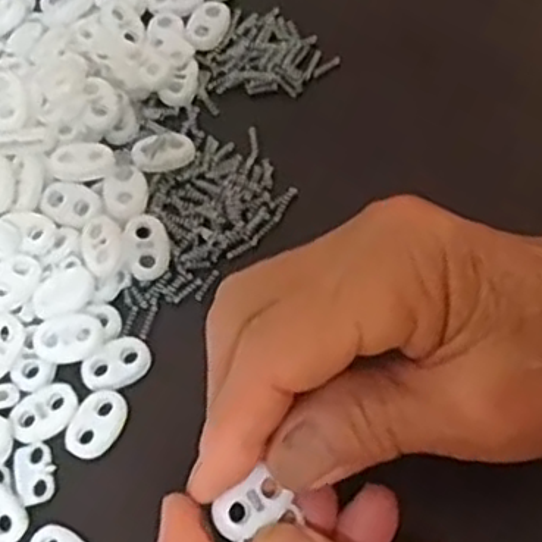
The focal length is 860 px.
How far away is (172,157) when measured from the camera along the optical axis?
0.997 feet

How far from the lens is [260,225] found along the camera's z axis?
0.299m

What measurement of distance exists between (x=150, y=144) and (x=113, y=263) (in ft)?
0.155

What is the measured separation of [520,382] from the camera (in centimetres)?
19.0

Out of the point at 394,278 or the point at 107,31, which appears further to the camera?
the point at 107,31

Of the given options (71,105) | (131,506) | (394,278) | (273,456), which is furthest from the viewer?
(71,105)

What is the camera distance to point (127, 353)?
11.05 inches

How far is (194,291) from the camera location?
291 mm

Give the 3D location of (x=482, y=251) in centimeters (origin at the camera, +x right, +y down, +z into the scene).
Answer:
(4.7, -0.4, 19.3)

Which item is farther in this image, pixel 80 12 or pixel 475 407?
pixel 80 12

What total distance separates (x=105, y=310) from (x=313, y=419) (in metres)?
0.101

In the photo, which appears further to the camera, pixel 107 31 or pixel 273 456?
pixel 107 31

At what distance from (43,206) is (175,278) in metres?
0.053

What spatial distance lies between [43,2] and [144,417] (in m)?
0.176

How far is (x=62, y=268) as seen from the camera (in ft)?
0.948

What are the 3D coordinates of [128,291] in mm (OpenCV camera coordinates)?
(-48, 7, 291)

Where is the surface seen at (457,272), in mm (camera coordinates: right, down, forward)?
(41, 0, 189)

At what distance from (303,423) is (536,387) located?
0.189ft

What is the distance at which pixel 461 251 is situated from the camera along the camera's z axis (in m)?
0.189

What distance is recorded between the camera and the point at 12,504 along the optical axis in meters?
0.263

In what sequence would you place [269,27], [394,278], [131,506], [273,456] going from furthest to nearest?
[269,27] → [131,506] → [273,456] → [394,278]

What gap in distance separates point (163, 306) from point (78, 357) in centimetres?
3.3

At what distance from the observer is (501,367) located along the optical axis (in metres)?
0.190
